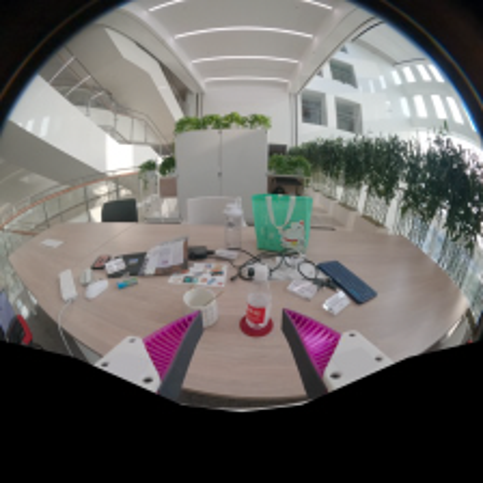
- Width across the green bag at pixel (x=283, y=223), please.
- Around 0.240 m
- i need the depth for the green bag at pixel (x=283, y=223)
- Around 0.802 m
